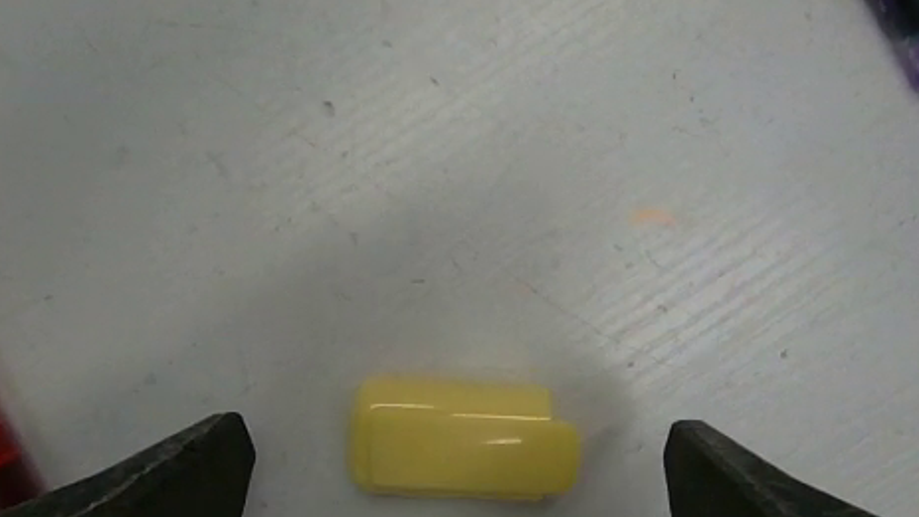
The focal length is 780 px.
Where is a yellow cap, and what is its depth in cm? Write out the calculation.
Pixel: (464, 440)
Opposite edges: (347, 433), (579, 442)
Size in pixels = √((579 - 347)² + (442 - 433)²) = 232 px
Actual size ≈ 4.5 cm
Depth = focal length · actual size / size in pixels = 780 · 4.5 / 232 = 15.1 cm
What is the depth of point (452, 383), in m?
0.161
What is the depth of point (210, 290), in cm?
15.6
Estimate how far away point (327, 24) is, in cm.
15.0
